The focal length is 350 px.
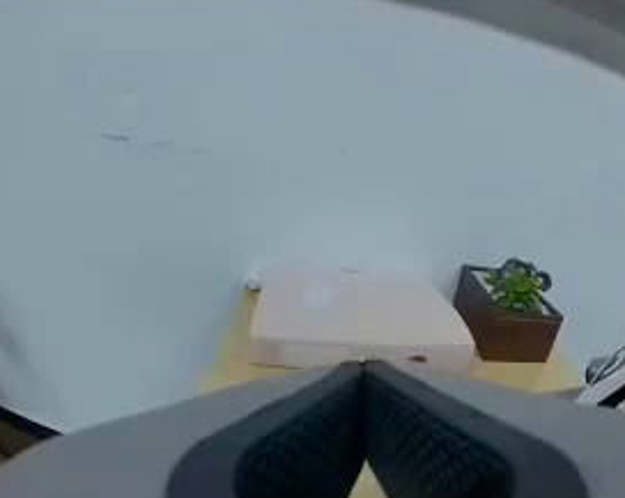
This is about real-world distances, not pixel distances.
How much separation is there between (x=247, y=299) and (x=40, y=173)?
53.6 centimetres

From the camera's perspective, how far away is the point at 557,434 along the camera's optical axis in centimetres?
6.2

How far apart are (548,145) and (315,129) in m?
0.473

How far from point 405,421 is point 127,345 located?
2.847 ft

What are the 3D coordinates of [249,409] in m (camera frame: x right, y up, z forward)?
(-0.017, -0.041, 0.087)

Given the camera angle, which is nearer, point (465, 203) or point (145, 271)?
point (465, 203)

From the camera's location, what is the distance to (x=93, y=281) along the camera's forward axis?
0.743 metres

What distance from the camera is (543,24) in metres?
0.495

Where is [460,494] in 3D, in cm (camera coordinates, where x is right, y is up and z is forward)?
(3.2, -5.9, 7.0)

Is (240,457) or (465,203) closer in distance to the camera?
(240,457)

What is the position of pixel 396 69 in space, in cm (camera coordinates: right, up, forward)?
(14.7, 32.2, 55.8)

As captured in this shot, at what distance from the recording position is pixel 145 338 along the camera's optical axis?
78.6cm

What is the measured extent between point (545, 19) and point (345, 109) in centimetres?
44.5

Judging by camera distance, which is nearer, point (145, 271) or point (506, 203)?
point (506, 203)

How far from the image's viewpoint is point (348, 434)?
0.336 feet

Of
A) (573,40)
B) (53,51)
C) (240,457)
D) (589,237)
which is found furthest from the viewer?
(589,237)

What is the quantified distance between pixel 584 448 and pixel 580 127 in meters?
0.768

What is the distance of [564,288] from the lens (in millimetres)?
693

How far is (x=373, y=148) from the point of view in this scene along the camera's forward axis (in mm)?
612

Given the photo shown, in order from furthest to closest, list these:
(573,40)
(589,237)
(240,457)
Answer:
(589,237) → (573,40) → (240,457)

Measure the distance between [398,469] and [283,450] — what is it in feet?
0.127

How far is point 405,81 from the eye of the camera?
0.564 meters

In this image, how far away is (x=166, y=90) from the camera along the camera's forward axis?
0.596 m
